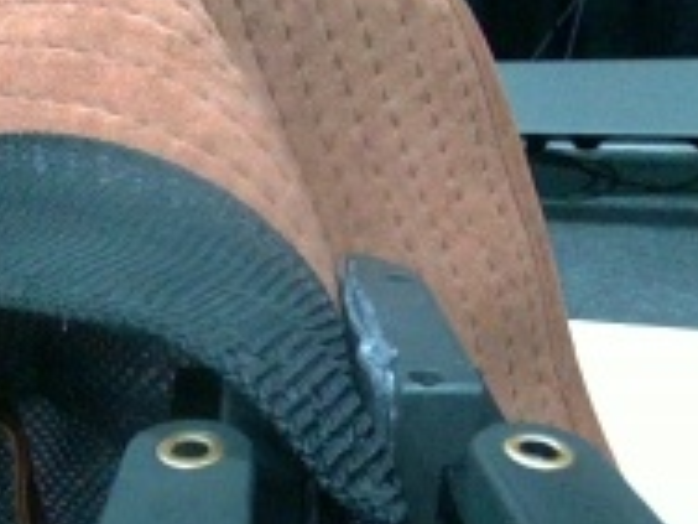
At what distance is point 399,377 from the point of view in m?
0.08

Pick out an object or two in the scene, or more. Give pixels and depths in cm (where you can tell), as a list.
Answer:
- brown brim (194, 50): 13.1 cm
- black rim band (157, 243)

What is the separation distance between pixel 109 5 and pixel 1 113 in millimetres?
27

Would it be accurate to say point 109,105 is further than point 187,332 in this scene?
Yes

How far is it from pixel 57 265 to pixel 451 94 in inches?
4.39

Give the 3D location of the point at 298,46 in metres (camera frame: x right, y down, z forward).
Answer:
(-0.010, -0.043, 0.162)

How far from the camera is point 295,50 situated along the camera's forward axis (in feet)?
0.53

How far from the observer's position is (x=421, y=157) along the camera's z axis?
17.3 centimetres

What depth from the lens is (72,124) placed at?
114mm

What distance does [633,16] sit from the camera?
1.83m

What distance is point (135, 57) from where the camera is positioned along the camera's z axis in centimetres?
12.3

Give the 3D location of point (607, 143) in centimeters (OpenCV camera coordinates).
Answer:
(64.7, -30.2, 218.0)

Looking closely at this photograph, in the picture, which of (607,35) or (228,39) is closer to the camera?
(228,39)

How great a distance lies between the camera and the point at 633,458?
16.73 inches

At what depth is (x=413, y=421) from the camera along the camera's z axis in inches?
3.22

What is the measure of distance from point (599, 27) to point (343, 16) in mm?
1824

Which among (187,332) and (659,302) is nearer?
(187,332)

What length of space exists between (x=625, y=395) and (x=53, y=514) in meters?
0.38
